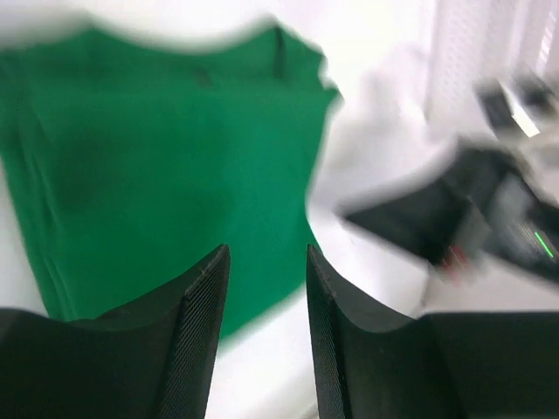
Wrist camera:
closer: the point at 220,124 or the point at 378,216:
the point at 220,124
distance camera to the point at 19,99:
14.7 centimetres
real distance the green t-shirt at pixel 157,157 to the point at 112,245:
5.6 centimetres
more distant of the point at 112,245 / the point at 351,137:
the point at 351,137
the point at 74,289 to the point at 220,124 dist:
12.9 centimetres
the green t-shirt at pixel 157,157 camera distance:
19.9 centimetres
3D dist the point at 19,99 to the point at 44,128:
1.5 centimetres
